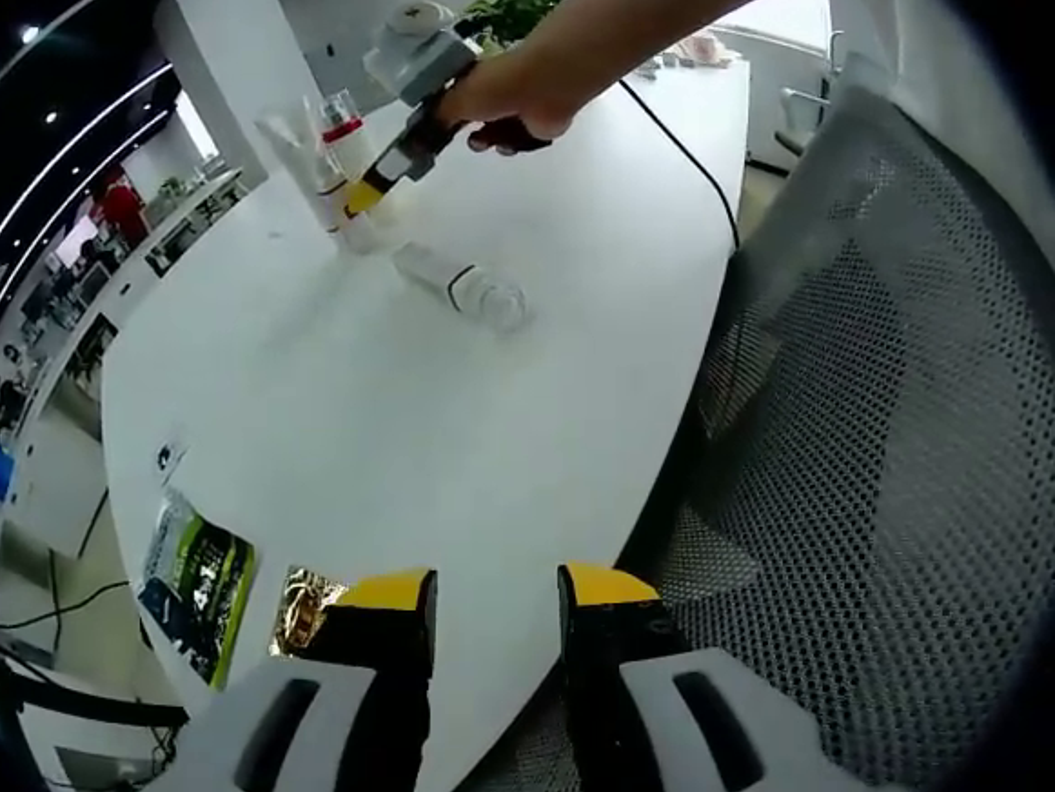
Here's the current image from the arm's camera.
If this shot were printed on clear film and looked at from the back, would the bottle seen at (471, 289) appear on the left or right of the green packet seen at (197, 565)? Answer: left
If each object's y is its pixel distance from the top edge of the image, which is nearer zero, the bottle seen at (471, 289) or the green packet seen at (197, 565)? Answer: the bottle
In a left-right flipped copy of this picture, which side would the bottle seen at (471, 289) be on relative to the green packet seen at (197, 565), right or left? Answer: left
